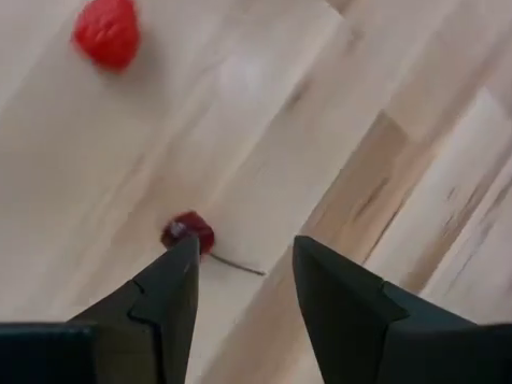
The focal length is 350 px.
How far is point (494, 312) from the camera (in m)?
0.21
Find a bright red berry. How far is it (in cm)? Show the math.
Pixel: (107, 31)
Endpoints: (72, 34), (139, 34)
Size in the image = 139 - 72 = 67 px
Physical size ~ 2.3 cm
Depth = focal length * physical size / size in the image = 350 * 2.3 / 67 = 12.0 cm
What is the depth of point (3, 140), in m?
0.13
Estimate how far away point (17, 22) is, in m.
0.12
